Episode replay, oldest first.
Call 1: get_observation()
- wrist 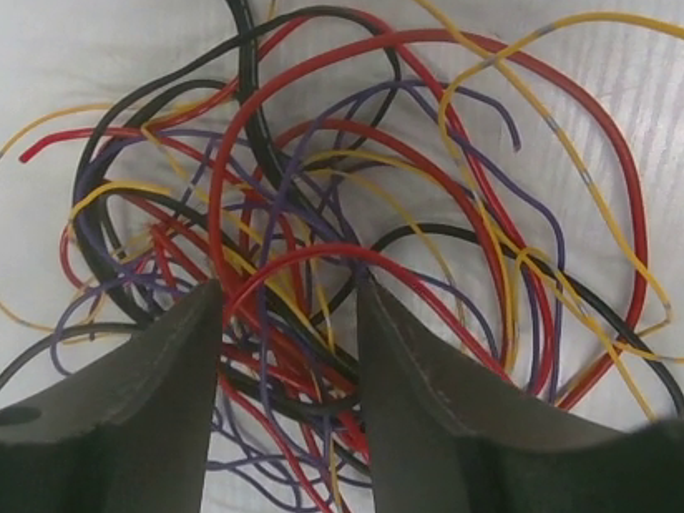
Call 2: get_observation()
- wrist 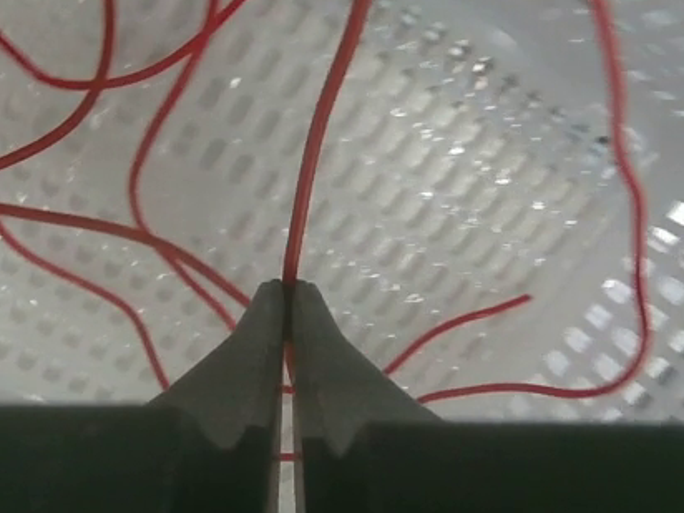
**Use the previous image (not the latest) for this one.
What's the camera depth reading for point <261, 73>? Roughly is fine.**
~0.21 metres

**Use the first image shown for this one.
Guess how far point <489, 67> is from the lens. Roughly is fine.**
~0.20 metres

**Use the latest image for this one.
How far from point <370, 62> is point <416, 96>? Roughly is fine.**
~0.02 metres

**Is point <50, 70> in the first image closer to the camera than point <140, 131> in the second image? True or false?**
false

